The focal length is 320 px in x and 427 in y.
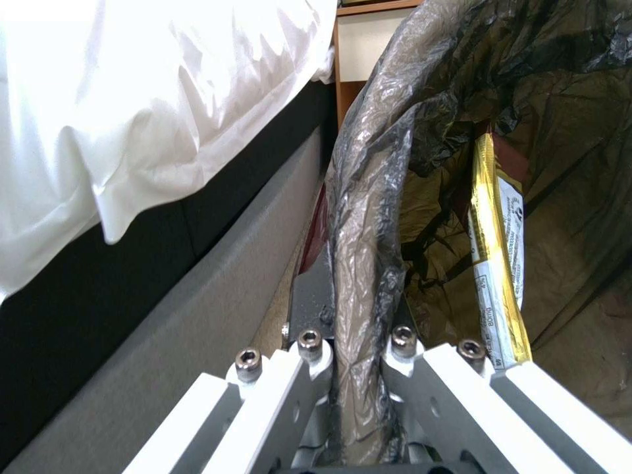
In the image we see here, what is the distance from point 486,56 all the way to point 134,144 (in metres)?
0.271

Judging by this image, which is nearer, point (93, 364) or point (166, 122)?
point (166, 122)

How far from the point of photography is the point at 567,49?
15.3 cm

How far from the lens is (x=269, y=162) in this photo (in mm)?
730

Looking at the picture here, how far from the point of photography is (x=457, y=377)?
7.8 cm

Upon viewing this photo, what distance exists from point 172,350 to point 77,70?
31.0cm

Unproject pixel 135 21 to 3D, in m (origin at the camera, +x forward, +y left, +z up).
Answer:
(0.304, 0.173, 0.157)

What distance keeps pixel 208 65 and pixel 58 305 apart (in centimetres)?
28.5

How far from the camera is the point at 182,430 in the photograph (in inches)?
2.94

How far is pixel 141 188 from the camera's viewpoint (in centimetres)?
31.0

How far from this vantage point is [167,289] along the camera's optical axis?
0.471 meters

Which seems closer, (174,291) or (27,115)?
(27,115)

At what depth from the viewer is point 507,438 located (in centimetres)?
6.4

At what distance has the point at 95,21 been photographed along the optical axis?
24.4 centimetres

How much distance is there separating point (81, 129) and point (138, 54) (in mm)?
93

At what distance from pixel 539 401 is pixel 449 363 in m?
0.020

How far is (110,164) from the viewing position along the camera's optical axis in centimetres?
25.0

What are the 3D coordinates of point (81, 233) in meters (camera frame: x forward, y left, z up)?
(0.335, 0.247, 0.005)

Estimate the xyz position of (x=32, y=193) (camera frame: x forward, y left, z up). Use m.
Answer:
(0.227, 0.203, 0.025)

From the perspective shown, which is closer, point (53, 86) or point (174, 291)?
point (53, 86)

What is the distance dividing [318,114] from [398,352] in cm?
96.3

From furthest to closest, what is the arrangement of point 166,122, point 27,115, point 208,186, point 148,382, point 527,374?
point 208,186 → point 148,382 → point 166,122 → point 27,115 → point 527,374

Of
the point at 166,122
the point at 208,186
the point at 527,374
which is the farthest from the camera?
the point at 208,186
